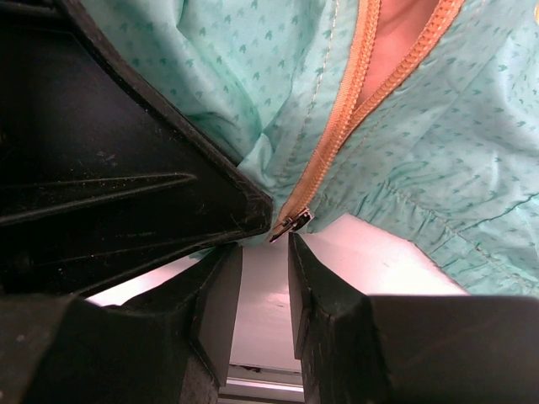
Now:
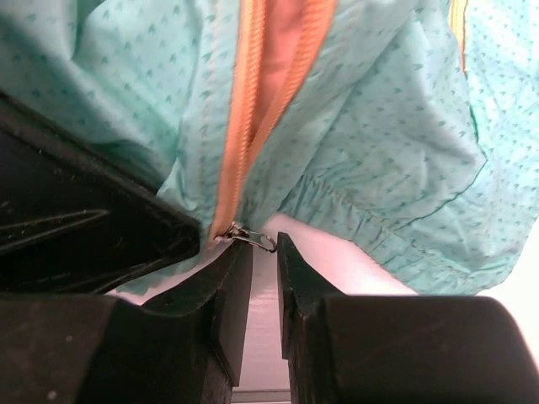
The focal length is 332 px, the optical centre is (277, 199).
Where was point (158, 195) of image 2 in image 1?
[239, 168]
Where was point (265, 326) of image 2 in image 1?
hidden
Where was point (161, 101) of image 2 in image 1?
[249, 77]
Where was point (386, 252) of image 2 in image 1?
[448, 254]
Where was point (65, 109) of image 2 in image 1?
[158, 79]
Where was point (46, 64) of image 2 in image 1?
[149, 34]
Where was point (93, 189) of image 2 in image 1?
[183, 156]
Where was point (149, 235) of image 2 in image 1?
[225, 207]
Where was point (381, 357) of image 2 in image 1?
on the gripper
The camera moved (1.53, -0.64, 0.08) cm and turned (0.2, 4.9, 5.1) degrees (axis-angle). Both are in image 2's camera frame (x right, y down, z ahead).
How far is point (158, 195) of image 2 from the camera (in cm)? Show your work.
In image 1: (239, 168)
Lens distortion: small
With the camera's turn undone = (239, 168) rotated by (-0.2, -4.9, -5.1) degrees = (207, 174)
Disparity in x = 207 - 158 = 49 px
Pixels from centre = 207 - 277 = -70 px
Depth = (focal length * move right - pixels from centre * move ahead) / disparity = (332 * 1.53 - (-70) * 0.08) / 49 = (507.96 - (-5.6)) / 49 = 513.56 / 49 = 10.5 cm
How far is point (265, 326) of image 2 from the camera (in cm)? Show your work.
In image 1: hidden, so can't triangulate
Depth by eye ~ 16.2 cm
